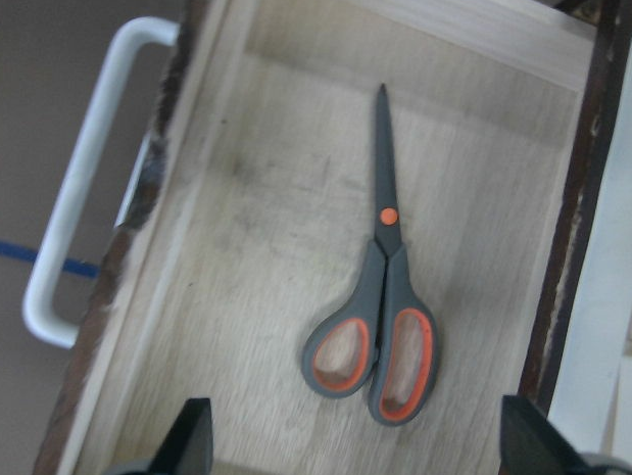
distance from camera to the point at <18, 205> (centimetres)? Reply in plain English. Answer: The z-distance from the camera to the point at <18, 205> is 34.3 centimetres.
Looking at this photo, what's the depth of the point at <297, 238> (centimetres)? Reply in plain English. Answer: The point at <297, 238> has a depth from the camera of 27.7 centimetres.
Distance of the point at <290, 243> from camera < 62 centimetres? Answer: Yes.
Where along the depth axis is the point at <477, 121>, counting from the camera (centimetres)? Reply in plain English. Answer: The point at <477, 121> lies at roughly 29.8 centimetres from the camera.
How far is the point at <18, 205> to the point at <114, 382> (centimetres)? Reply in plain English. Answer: Going straight from the point at <18, 205> to the point at <114, 382> covers 19.2 centimetres.
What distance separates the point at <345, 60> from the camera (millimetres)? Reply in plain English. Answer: In camera coordinates, the point at <345, 60> has a depth of 285 millimetres.
